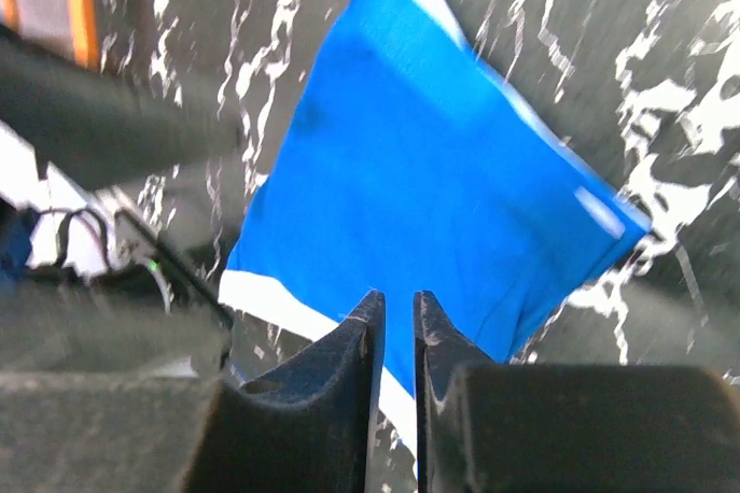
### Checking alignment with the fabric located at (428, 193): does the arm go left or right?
right

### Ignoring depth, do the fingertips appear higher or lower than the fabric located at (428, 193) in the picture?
lower

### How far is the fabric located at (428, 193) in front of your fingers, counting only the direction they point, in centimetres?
roughly 8.2 centimetres

